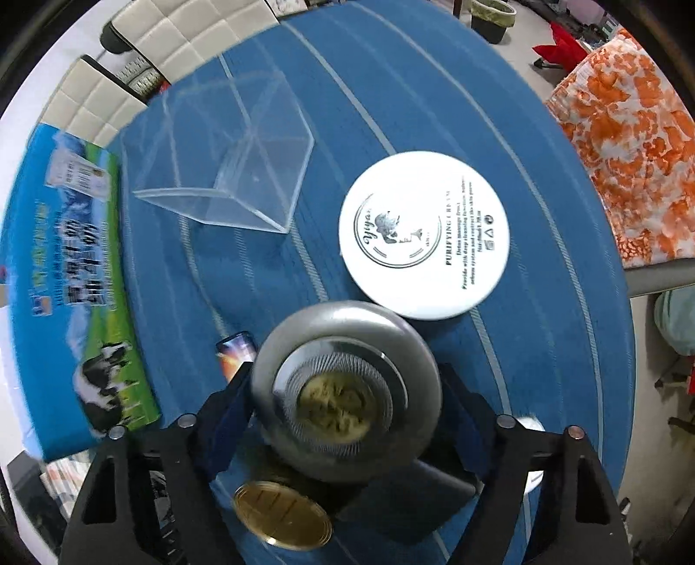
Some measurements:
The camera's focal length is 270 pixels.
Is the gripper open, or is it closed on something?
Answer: Closed on something
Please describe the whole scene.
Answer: A gripper is holding a round, silvery metal object above a round table with a striped cloth. Also on the table are a round white container with printed text, a clear plastic box, a gold-coloured disc-like item and a blue and green package with a cow on it. Pale quilted chairs and an orange and white patterned fabric can be seen around the table.
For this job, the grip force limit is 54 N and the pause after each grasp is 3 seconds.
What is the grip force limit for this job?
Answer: The grip force limit is 54 N.
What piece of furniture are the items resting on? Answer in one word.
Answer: Table
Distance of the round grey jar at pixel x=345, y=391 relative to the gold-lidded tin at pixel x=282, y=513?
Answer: Close to 10.1 centimeters.
